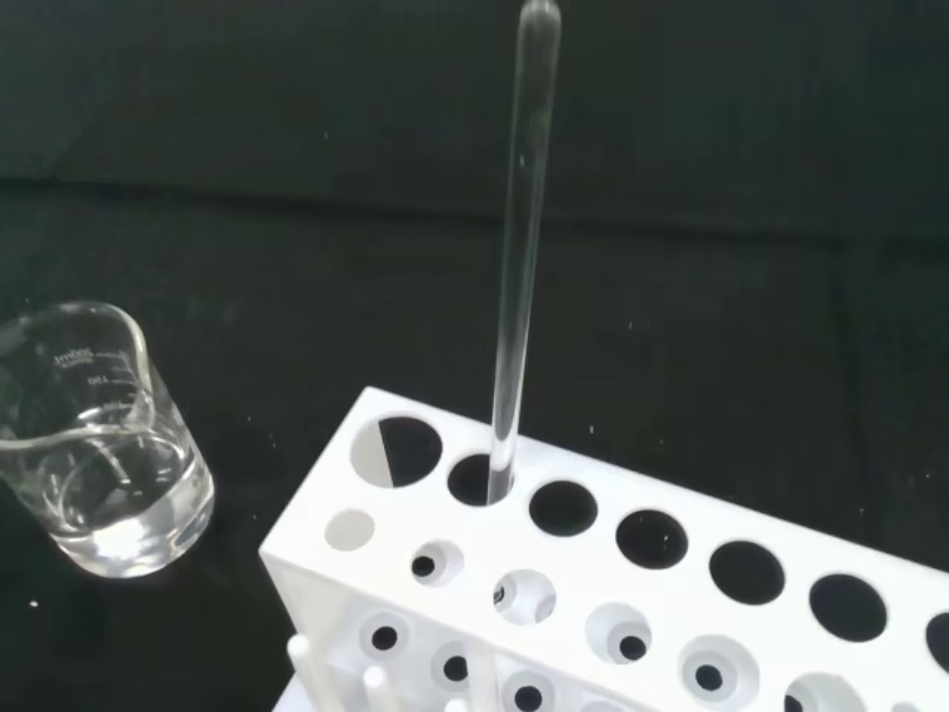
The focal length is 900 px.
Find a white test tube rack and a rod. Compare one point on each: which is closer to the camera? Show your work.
White test tube rack: at (657, 597), depth ~ 26.1 cm
Rod: at (539, 30), depth ~ 17.2 cm
Depths: 17.2 < 26.1
Closer: rod
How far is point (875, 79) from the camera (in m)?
0.577
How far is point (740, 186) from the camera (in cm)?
51.7
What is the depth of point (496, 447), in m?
0.279
